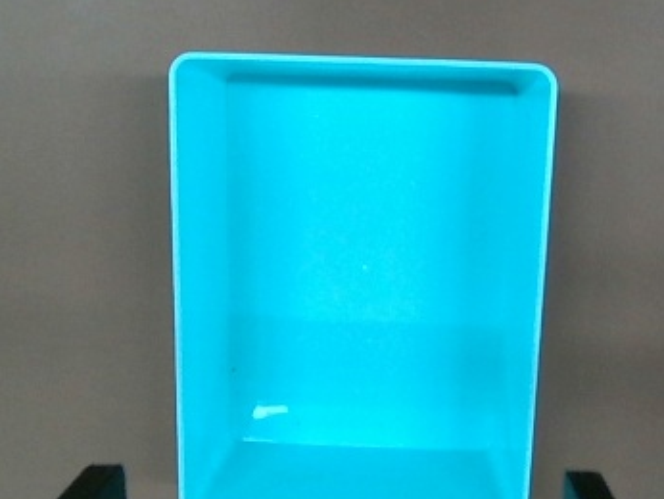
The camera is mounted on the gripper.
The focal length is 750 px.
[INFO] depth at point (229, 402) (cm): 60
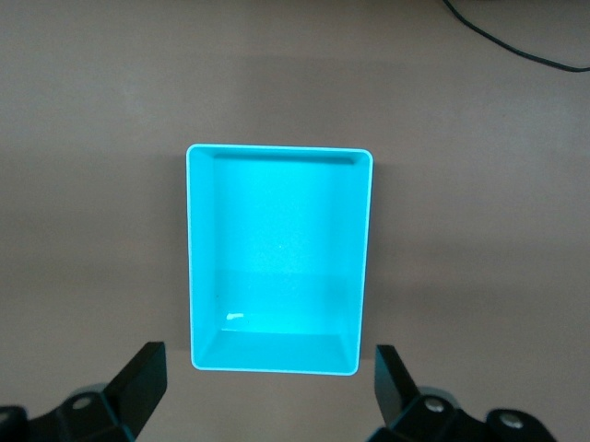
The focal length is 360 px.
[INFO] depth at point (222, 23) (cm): 53
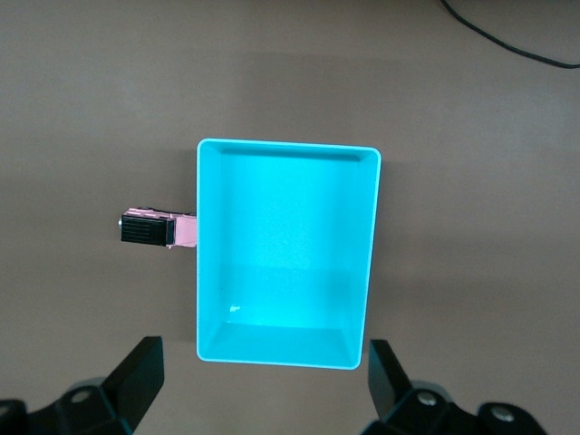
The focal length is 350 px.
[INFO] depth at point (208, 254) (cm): 53
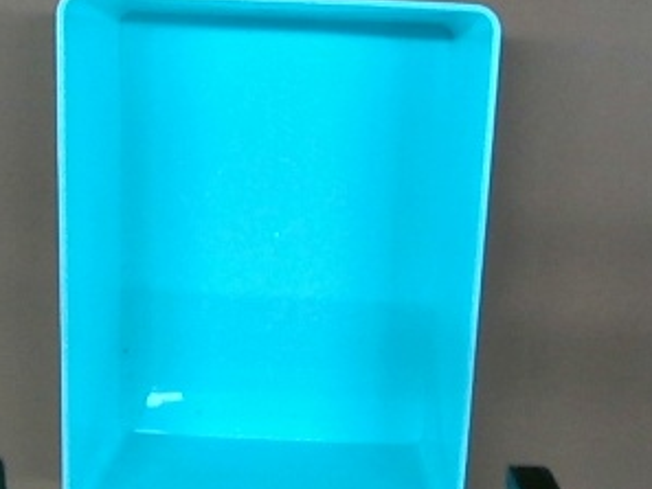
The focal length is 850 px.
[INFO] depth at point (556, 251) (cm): 59
